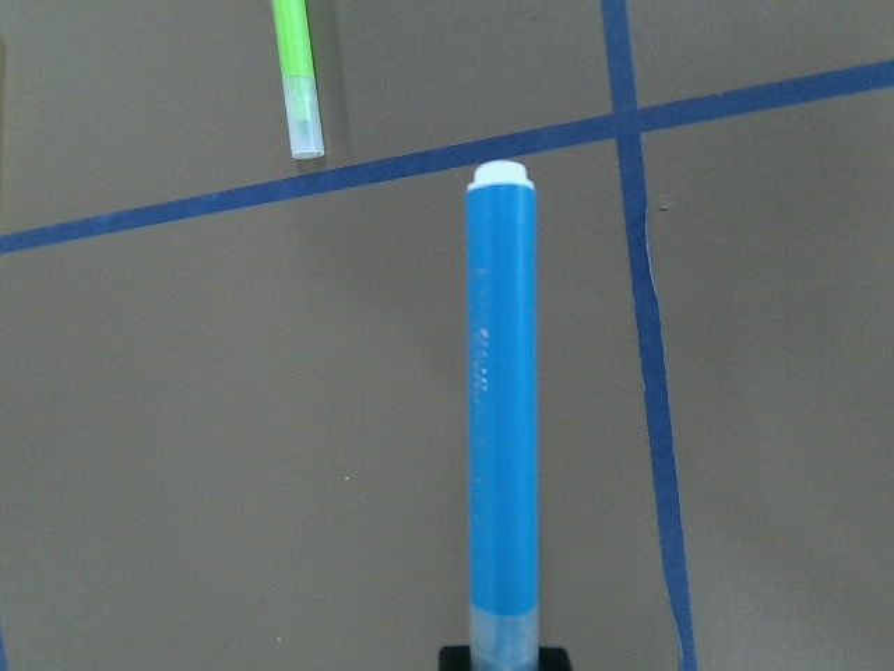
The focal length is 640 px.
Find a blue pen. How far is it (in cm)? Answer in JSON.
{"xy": [500, 199], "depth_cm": 12.5}
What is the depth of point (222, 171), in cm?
32.3
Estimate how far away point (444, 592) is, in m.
0.32
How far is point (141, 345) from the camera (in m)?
0.34
